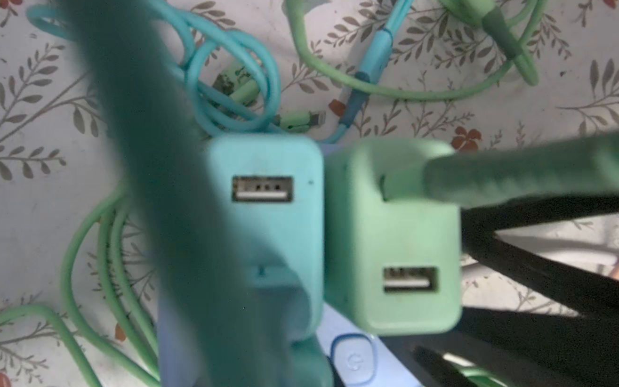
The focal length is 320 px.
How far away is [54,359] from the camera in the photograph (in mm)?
117

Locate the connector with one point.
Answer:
(295, 303)

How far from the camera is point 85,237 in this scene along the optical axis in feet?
0.401

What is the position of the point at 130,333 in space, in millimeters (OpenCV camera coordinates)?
(-76, 55, 124)

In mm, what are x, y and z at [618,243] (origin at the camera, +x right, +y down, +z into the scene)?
(152, 23, 182)

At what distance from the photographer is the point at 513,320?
0.262ft

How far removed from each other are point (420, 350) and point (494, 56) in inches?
5.45

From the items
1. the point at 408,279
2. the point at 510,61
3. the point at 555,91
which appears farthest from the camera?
the point at 555,91

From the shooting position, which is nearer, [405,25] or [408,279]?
[408,279]

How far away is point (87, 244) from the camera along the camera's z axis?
0.401ft

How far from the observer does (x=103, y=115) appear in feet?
0.414

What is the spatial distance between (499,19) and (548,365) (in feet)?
0.433

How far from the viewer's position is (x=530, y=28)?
0.160m

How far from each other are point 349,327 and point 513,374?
5.1 cm

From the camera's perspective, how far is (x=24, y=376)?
4.50 inches

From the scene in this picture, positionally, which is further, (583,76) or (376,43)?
(583,76)

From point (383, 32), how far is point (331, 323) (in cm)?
11.3

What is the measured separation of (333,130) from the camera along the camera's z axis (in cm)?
15.0
